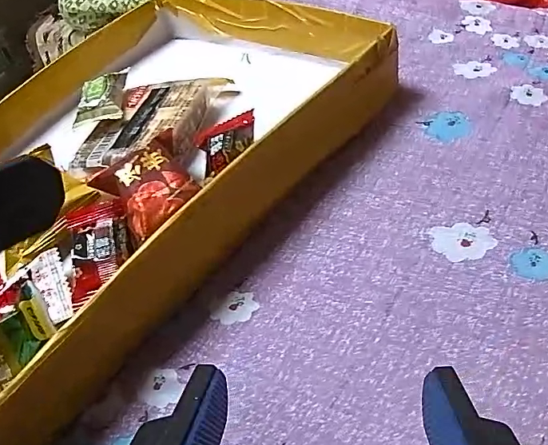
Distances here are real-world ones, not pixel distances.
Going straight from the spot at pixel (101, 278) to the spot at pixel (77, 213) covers 0.047 m.
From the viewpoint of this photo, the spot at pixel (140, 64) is 0.381 m away.
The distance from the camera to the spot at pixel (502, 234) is 0.189 m.
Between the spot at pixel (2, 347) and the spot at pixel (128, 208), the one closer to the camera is the spot at pixel (2, 347).
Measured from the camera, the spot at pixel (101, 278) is 0.215 m away.
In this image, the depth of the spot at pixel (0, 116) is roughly 0.319 m.
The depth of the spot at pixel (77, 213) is 0.243 m.
